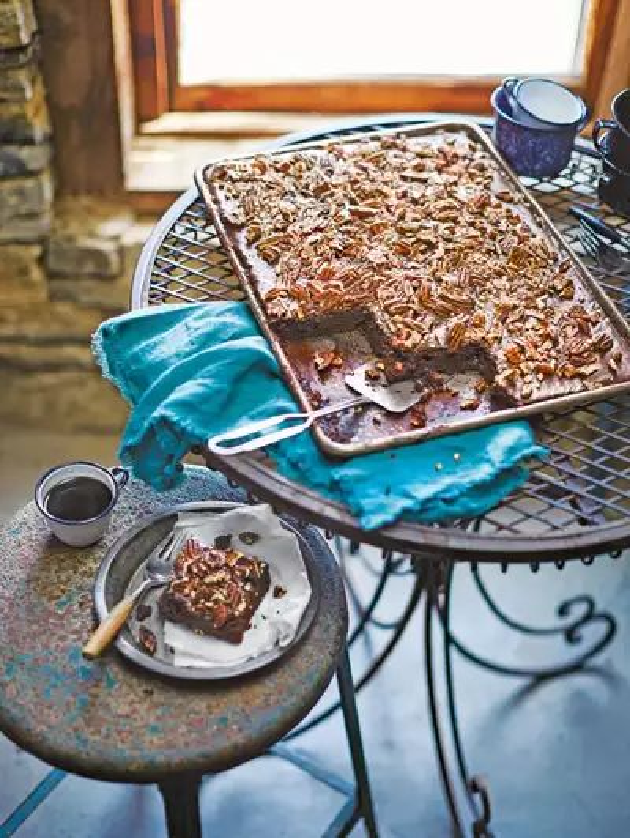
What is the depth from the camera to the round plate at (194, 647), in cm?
145.4
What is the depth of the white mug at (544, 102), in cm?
177.7
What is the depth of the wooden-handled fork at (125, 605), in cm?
139.9
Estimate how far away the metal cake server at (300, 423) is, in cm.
131.2
